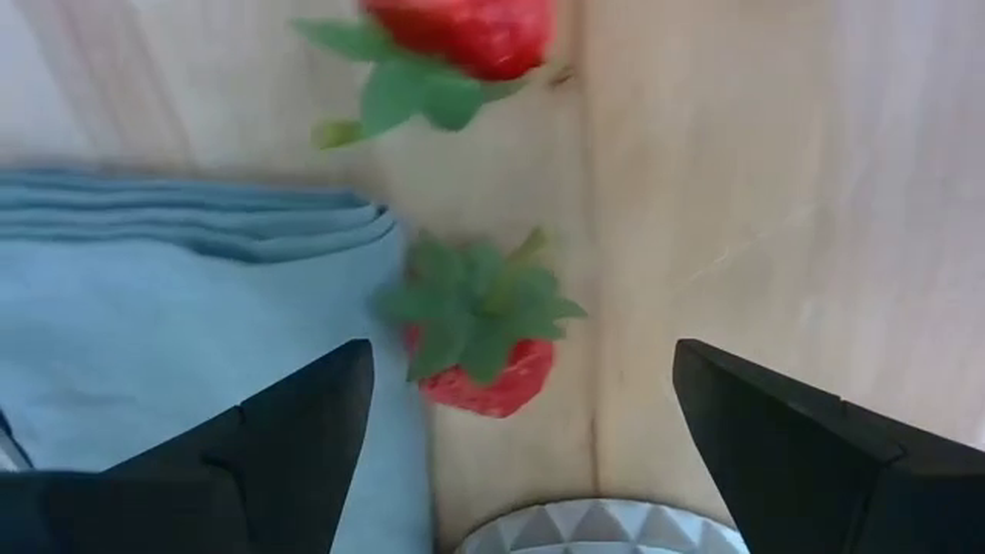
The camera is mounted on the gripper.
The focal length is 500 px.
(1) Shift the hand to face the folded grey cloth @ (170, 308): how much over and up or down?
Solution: left 8cm; up 1cm
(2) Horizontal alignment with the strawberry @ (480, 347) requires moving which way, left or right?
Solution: left
